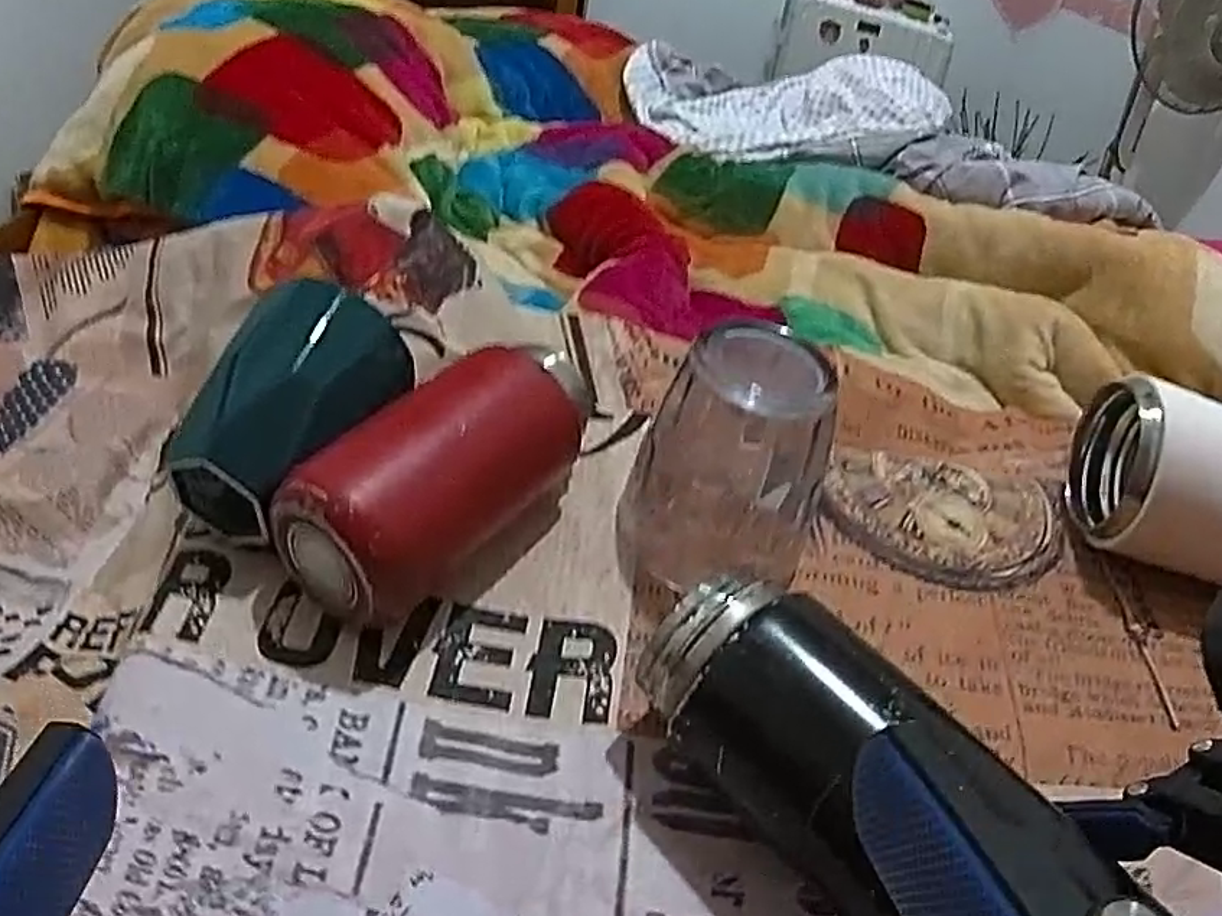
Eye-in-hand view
Of the red bottle and the patchwork blanket at (263,88), nearest the camera position is the red bottle.
The real width of the red bottle is roughly 56 mm.
Measured end to end, the red bottle is approximately 128 mm.
The 3D distance between the red bottle at (439,472) and the patchwork blanket at (263,88) comes to 529 mm.
